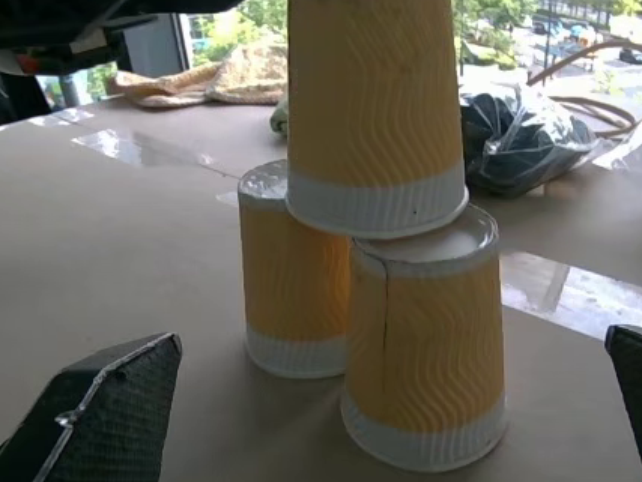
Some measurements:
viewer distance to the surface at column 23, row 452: 2.5 inches
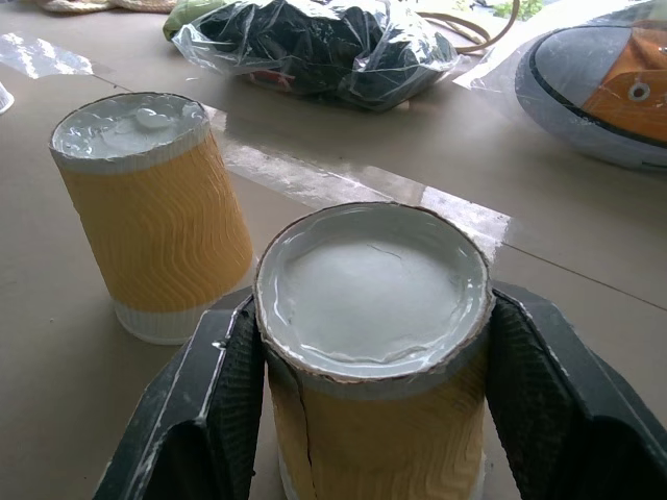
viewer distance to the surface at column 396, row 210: 4.1 inches
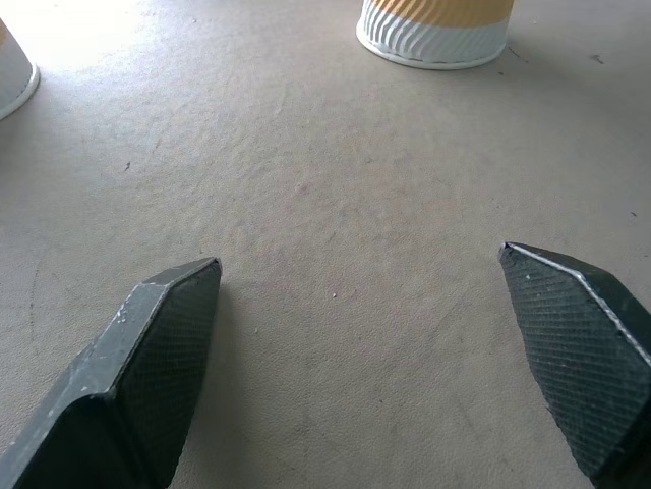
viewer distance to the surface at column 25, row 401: 3.3 inches
